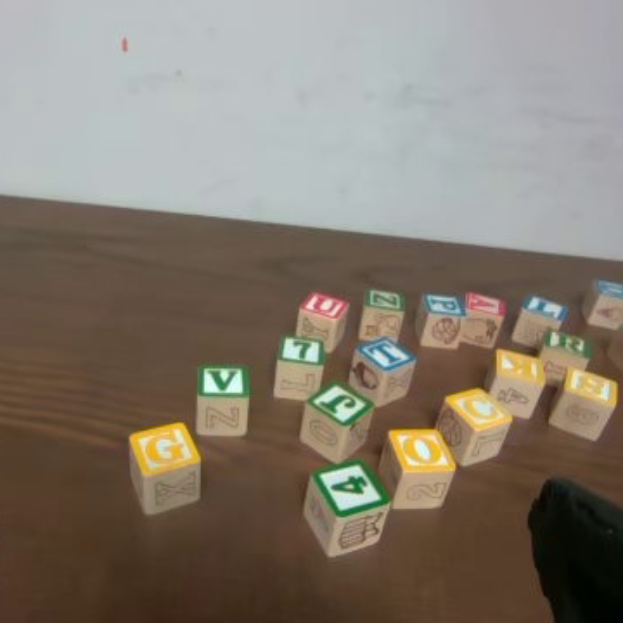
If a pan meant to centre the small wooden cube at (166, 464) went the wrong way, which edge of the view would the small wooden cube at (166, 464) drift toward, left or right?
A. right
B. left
B
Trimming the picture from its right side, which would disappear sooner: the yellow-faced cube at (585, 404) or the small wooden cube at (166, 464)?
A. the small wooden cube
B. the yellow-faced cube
B
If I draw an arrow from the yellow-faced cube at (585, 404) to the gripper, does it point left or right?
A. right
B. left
B
